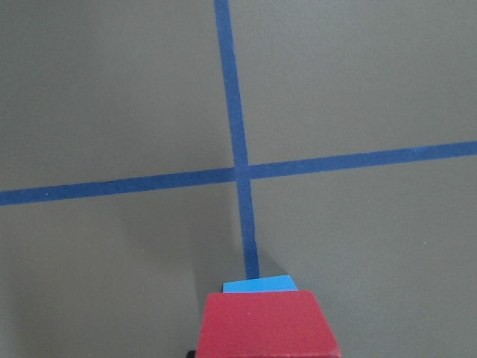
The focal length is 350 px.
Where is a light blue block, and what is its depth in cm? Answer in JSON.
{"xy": [258, 284], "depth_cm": 24.3}
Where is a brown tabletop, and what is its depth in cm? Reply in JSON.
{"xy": [111, 89], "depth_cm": 24.0}
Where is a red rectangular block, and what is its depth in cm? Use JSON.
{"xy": [265, 325], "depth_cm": 14.0}
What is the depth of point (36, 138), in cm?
24.0
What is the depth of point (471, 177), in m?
0.253
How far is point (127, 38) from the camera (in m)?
0.238
